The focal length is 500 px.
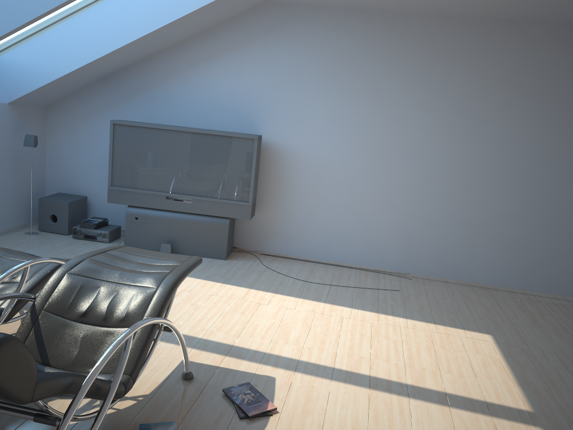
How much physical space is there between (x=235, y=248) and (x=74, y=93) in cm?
279

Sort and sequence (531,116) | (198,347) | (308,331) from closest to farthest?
(198,347) → (308,331) → (531,116)

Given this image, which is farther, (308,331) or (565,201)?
(565,201)

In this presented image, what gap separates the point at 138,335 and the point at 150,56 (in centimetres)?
432

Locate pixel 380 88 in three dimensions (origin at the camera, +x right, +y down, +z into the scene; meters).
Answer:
(1.05, -1.41, 5.53)

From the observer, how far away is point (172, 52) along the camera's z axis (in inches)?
232

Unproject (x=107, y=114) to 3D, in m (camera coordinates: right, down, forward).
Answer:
(-2.23, -1.25, 6.16)

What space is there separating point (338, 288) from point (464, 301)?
132 cm

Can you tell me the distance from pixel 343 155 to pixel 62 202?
11.1 ft

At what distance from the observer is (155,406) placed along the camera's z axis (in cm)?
280

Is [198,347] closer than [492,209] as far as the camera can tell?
Yes

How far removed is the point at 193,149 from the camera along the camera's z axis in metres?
5.56

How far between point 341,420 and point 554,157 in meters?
4.00

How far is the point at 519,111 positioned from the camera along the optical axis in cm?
532

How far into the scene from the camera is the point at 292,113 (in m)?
5.75

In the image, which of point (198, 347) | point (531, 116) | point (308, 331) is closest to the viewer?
point (198, 347)

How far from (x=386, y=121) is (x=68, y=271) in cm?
387

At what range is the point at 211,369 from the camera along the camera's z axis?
3261 mm

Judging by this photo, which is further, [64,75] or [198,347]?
[64,75]

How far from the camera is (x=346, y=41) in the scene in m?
5.51

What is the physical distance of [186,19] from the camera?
17.2ft

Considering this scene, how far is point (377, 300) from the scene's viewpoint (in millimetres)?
4909

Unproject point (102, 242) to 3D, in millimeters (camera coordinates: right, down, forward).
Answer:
(-2189, 323, 5908)
